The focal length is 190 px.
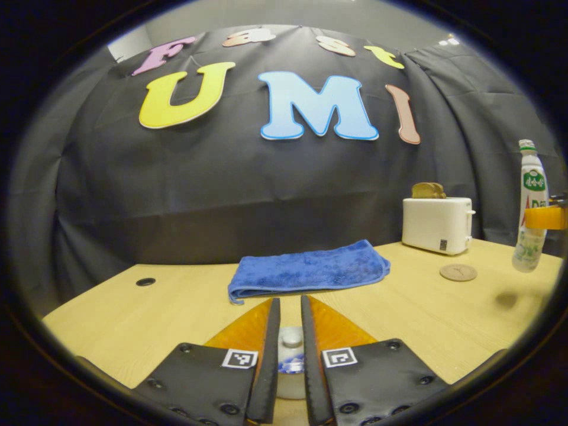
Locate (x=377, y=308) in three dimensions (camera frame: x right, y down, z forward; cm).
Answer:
(14.9, 17.2, 23.9)

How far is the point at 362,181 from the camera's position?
0.519 m

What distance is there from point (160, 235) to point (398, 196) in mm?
757

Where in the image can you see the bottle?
(530, 198)

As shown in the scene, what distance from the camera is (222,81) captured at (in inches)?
17.65

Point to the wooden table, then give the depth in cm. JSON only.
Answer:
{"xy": [154, 331], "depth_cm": 18.3}

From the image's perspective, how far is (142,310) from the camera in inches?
9.20

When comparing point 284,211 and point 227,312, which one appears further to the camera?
point 284,211

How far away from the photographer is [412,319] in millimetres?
185

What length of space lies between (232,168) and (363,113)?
46.7 centimetres

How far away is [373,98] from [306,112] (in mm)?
292

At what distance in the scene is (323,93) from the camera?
0.488 meters

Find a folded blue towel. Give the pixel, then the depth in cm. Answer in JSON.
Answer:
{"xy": [308, 269], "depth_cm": 37.2}

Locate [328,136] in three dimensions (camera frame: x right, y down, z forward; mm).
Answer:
(129, -253, 496)

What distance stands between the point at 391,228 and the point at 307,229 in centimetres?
29.2

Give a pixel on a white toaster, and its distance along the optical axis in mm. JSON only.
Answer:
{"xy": [437, 223], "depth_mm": 385}

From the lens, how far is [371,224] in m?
0.537

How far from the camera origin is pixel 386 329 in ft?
0.594

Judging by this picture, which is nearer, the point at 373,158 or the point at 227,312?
the point at 227,312

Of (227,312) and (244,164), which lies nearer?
(227,312)

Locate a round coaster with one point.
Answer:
[457, 272]

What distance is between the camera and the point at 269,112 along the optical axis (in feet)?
1.555
